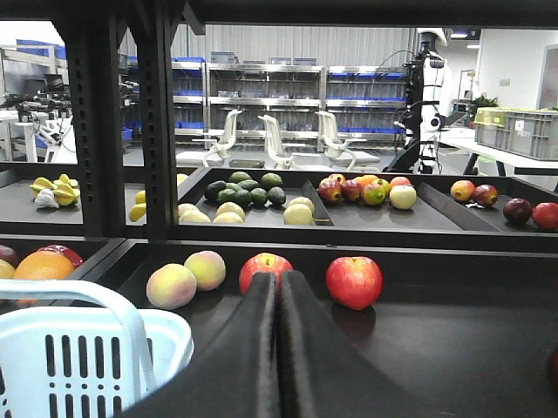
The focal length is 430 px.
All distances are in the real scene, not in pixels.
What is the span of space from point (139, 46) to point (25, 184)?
1.096 metres

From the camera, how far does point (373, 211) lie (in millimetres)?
1370

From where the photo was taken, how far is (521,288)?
0.849 meters

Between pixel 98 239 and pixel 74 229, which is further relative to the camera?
pixel 74 229

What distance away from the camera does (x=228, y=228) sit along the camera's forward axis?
957 millimetres

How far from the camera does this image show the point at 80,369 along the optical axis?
17.23 inches

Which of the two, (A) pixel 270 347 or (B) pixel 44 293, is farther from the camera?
(B) pixel 44 293

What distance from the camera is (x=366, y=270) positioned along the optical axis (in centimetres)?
74.3

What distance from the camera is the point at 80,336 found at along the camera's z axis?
43.2 cm

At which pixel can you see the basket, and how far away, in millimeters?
(79, 369), 438 millimeters

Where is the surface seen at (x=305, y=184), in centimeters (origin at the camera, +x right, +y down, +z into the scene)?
(10.9, -4.1, 159.9)

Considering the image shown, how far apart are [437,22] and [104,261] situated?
3.302 ft

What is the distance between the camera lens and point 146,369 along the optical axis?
28.6 cm

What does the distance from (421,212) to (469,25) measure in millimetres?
556

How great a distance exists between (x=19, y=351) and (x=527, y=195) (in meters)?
1.531

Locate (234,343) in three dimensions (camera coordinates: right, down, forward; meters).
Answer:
(-0.008, 0.027, 0.080)

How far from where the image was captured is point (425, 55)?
232.6 centimetres

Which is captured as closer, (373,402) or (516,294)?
(373,402)
